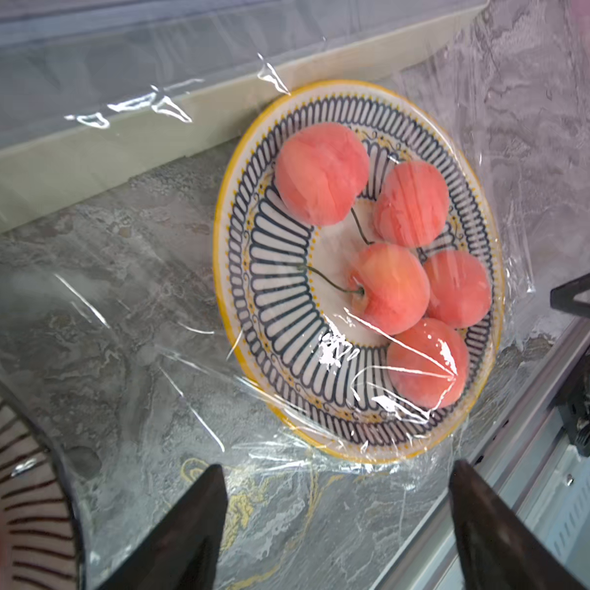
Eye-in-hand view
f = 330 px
Turning the image 90 degrees clockwise, in which half would the plastic wrap located at (x=157, y=333) land, bottom or top? top
Which side of the frame, right or left, holds the plastic wrap located at (x=157, y=333)? left
